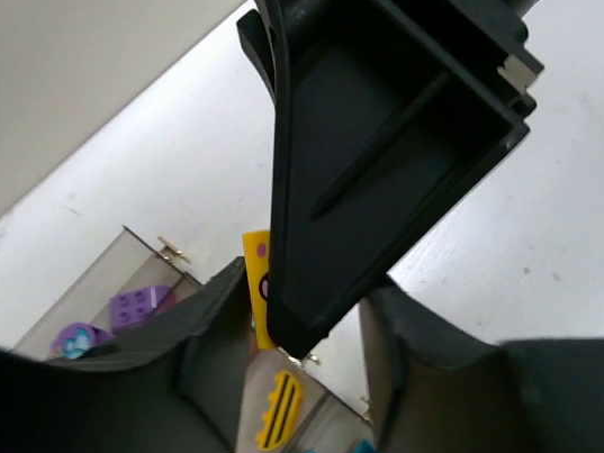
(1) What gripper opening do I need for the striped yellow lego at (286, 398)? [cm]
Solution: About 2.4 cm.
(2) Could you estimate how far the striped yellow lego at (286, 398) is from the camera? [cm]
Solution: Around 36.0 cm.
